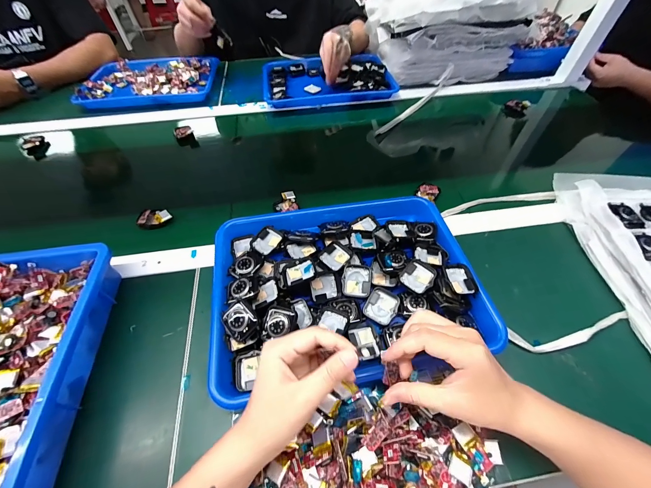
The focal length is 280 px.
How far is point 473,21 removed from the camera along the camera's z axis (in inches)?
25.73

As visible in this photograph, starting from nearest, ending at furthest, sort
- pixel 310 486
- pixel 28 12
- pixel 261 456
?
pixel 261 456
pixel 310 486
pixel 28 12

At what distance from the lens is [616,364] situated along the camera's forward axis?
1.073 ft

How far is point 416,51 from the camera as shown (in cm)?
68.6

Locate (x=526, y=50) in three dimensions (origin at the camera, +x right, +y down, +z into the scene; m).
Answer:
(0.511, -0.493, 0.726)

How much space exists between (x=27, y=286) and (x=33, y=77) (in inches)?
30.52

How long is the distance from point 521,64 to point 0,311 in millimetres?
1120

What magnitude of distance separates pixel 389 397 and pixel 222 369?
0.174 metres

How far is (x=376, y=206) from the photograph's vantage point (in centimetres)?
45.3

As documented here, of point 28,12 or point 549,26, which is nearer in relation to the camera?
point 549,26

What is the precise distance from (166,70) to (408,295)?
89.7cm

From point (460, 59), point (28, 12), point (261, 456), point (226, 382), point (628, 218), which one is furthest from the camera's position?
point (28, 12)

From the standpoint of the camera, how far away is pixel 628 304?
1.179 ft

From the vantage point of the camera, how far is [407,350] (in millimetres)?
244

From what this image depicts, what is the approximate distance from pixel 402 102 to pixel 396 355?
0.667m

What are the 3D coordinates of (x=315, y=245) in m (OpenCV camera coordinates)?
(-0.014, 0.002, 0.399)

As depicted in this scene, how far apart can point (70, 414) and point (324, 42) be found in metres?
0.775

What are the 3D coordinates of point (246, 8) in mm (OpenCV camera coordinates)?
(-235, -703, 851)

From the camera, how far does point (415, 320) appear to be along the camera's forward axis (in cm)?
27.6

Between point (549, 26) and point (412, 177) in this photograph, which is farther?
point (412, 177)

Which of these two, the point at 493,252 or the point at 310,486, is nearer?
the point at 310,486

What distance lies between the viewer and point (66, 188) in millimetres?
1192

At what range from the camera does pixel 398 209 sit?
45.0 cm
